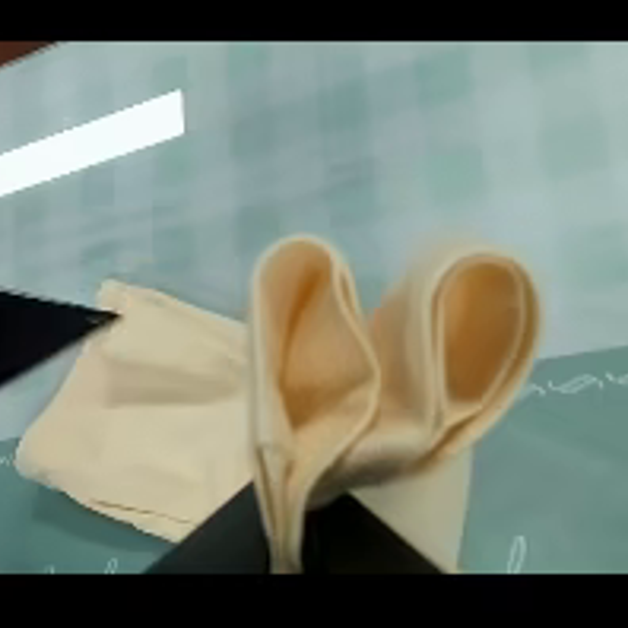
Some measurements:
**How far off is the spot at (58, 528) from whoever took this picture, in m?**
0.593 m

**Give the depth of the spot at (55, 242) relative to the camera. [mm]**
668 mm

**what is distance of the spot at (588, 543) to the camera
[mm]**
433 mm

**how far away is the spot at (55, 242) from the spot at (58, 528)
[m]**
0.258 m

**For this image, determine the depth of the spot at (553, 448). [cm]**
45.5 cm

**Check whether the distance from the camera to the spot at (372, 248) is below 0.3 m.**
No

